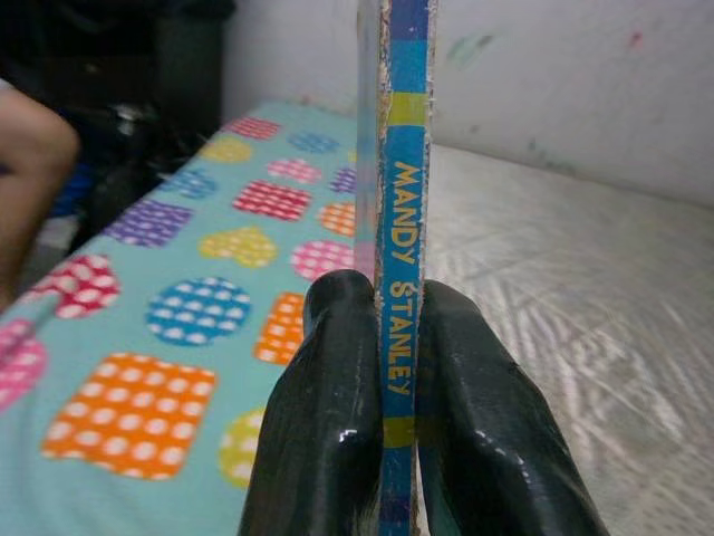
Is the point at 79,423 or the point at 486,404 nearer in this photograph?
the point at 486,404

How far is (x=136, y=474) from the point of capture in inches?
16.85

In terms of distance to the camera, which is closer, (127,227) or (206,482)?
(206,482)

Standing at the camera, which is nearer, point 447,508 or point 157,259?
point 447,508

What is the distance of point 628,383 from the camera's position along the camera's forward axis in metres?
0.66

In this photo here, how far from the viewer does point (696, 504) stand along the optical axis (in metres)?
0.52

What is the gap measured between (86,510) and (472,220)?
2.770 ft

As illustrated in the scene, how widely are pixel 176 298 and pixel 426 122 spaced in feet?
2.04

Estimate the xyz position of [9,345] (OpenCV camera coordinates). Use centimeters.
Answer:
(-39.5, 8.9, 50.6)

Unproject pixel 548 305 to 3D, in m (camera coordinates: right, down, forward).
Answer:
(0.323, 0.069, 0.792)

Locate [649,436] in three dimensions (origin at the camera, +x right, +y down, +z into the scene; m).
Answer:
(0.373, 0.221, 0.590)

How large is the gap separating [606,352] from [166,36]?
1.07m

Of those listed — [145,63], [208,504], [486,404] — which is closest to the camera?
[486,404]

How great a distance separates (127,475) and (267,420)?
0.45 m

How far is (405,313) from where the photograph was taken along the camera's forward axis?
76 mm

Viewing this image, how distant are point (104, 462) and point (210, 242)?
38.9 centimetres

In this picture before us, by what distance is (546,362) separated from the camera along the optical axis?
669mm

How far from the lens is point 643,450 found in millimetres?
566

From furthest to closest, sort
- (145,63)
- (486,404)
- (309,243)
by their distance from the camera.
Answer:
(145,63) → (309,243) → (486,404)

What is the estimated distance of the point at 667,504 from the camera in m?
0.51

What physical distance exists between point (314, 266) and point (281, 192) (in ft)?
0.83

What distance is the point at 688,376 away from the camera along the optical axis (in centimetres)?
70.7

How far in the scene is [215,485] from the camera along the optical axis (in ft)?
1.42
